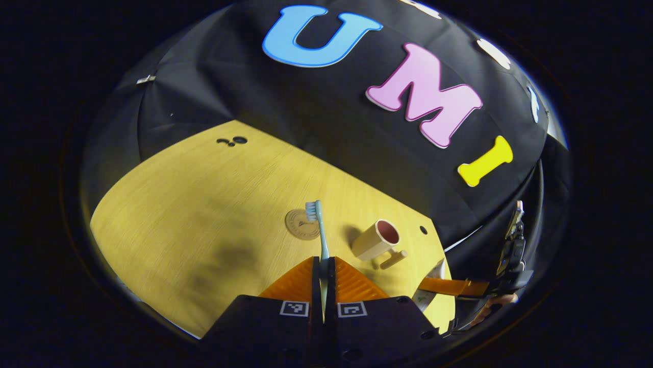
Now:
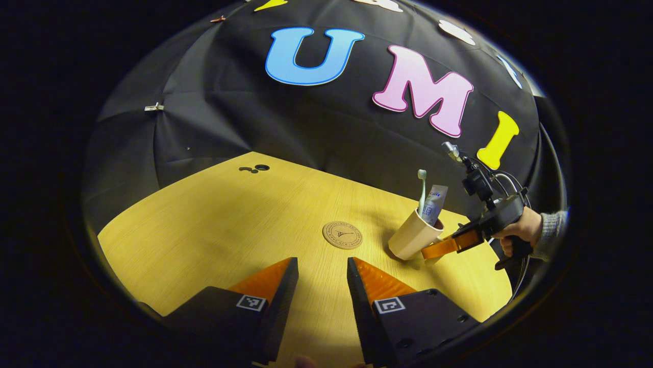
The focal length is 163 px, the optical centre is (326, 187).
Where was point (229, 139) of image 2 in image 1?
[213, 107]
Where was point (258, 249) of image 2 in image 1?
[225, 231]
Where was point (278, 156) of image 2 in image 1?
[258, 128]
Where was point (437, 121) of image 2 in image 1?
[427, 128]
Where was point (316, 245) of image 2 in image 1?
[276, 232]
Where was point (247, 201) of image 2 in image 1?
[220, 181]
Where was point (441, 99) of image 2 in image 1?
[440, 108]
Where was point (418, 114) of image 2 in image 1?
[410, 117]
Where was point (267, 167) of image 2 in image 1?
[245, 140]
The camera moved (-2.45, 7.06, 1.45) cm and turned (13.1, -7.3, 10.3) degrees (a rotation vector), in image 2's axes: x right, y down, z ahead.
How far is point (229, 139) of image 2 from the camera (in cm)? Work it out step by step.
Same point in image 1: (213, 107)
Lens distortion: too large to triangulate
Estimated depth ≈ 60.8 cm
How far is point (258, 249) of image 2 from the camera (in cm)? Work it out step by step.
Same point in image 1: (225, 231)
Lens distortion: too large to triangulate
Estimated depth ≈ 24.1 cm
